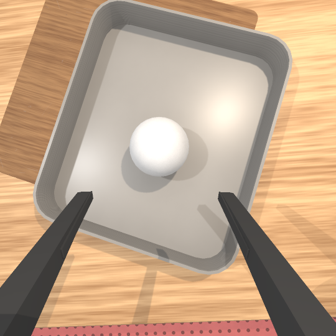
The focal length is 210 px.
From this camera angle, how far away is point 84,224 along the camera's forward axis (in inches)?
8.93

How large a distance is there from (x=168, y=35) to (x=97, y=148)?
0.161 m

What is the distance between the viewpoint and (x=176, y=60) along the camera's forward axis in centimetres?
25.4

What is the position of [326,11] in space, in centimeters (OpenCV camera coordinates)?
(18.7, -18.4, 25.8)

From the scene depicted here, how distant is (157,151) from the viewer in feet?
0.614

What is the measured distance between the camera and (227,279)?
23.9cm

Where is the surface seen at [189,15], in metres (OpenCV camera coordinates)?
(0.022, -0.160, 0.222)

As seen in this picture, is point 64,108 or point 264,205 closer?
point 64,108

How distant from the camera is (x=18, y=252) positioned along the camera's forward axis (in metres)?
0.245

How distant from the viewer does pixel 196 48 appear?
0.255m

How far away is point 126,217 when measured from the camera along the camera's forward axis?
0.243 metres

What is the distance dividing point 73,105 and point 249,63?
0.209 meters

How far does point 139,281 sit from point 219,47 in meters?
0.289

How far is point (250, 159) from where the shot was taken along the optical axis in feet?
0.802

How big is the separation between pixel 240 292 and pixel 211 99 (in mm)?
220

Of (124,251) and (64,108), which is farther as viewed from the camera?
(124,251)
